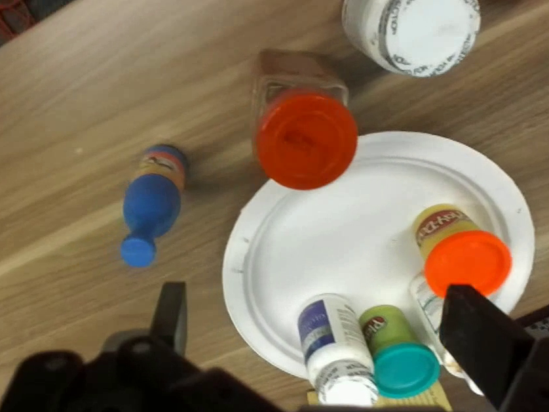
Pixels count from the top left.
Does the teal-lidded cup located at column 405, row 357 need to move down or up in the image so that it reaches the red lid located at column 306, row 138?
up

Keeping the teal-lidded cup located at column 405, row 357 where it is, which way must the white plate located at column 320, row 241 be moved to reach it, right or left?
right

I need the red lid at the teal-lidded cup located at column 405, row 357. Do I move it left or right in the picture?
right

Taking the red lid as the reference, is the teal-lidded cup located at column 405, row 357 farther or closer from the camera's point of view?
farther

